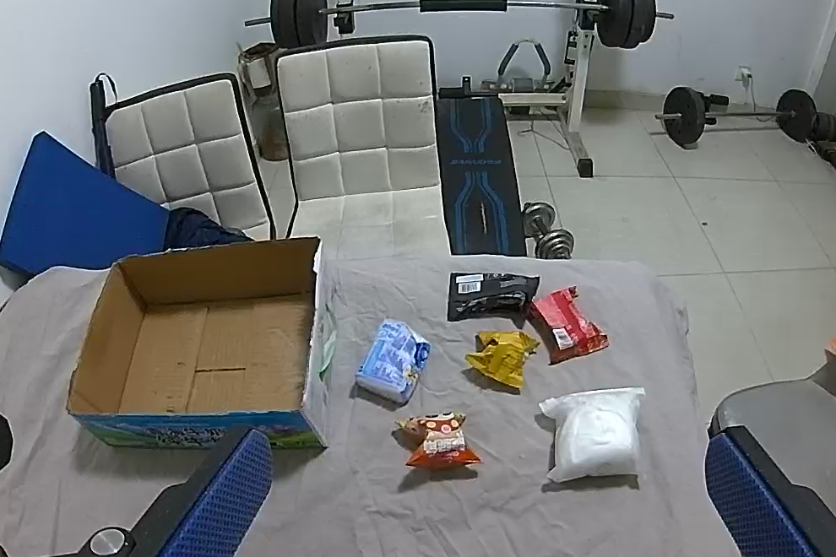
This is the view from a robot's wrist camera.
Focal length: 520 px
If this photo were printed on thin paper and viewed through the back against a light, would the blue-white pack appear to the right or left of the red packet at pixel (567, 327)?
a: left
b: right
b
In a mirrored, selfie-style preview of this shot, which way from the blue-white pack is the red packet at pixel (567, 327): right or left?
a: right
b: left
b
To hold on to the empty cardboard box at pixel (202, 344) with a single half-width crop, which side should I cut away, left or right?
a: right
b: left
a
